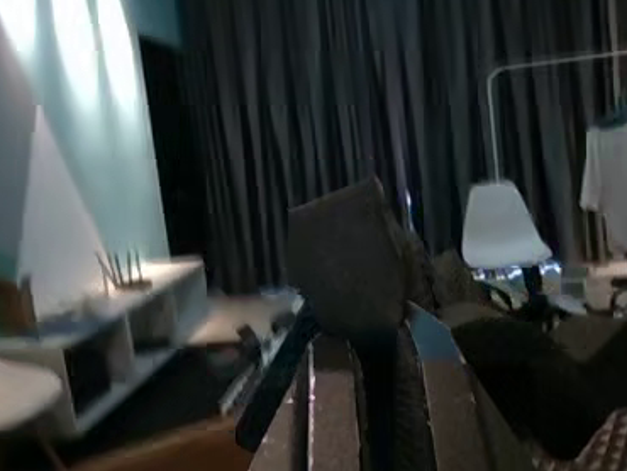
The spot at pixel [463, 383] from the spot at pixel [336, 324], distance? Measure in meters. Roughly 0.025 meters.
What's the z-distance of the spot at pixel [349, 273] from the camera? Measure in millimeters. Looks like 108 millimeters.
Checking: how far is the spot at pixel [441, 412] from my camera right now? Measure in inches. Somewhere near 3.1 inches.
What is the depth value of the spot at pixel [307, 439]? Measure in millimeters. I'd say 78 millimeters.
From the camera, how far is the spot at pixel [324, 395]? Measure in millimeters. I'd estimate 84 millimeters.
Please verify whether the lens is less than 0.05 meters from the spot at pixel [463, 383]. No.
